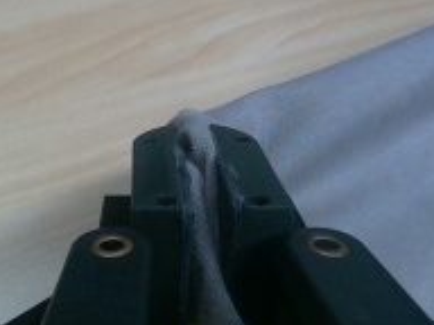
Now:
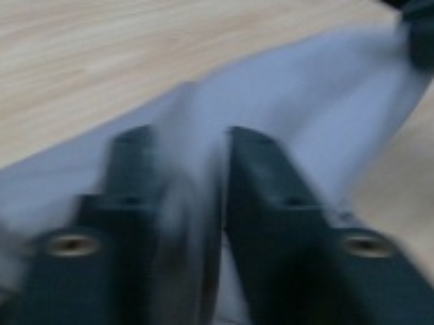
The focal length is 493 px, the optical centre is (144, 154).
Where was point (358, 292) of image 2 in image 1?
on the gripper
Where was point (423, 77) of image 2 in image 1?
out of view
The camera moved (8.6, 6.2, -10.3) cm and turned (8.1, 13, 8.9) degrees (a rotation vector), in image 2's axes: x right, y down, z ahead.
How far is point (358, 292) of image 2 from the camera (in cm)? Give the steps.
Match in image 1: it moves with the camera, so can't triangulate
Depth ≈ 6.1 cm
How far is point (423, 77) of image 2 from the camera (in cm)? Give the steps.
Match in image 1: out of view, so can't triangulate
Depth ≈ 23.4 cm
